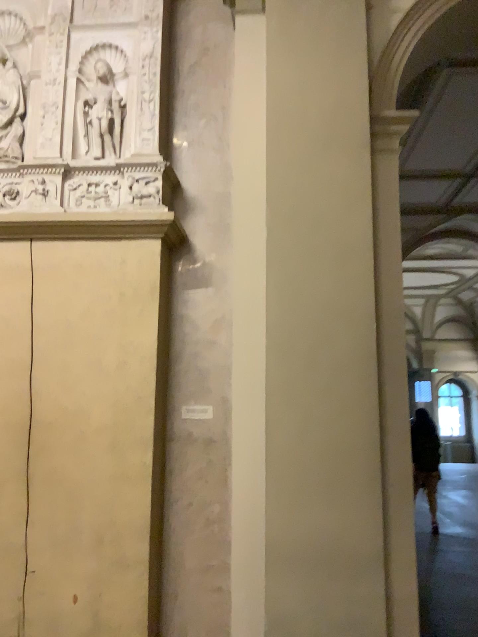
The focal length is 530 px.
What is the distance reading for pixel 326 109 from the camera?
2.77m

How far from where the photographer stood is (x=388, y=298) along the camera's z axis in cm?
272

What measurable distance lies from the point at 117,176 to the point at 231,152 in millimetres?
688

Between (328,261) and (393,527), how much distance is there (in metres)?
1.32

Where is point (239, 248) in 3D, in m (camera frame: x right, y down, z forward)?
(-0.01, -0.38, 2.97)

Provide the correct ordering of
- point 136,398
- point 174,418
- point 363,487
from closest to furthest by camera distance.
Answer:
point 363,487 < point 136,398 < point 174,418

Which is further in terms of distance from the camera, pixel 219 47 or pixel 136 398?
pixel 219 47

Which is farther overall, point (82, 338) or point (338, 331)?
point (82, 338)

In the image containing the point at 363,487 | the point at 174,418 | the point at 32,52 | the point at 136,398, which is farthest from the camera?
the point at 32,52

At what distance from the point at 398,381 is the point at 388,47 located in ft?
6.20

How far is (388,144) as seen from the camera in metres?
2.88

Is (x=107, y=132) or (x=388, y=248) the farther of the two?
(x=107, y=132)

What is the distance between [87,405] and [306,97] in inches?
78.0

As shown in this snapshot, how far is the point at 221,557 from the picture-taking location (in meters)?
2.80

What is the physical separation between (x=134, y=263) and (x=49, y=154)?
2.79 feet

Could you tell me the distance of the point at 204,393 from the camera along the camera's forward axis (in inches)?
116

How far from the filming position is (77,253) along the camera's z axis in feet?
9.47

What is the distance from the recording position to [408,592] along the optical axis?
249cm

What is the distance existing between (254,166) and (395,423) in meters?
1.58

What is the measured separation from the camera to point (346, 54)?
2832 mm

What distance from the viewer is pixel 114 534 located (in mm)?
2623

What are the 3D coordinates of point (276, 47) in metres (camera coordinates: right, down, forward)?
(0.20, -1.46, 2.86)

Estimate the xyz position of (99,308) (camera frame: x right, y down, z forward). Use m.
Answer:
(-0.75, -0.04, 2.82)
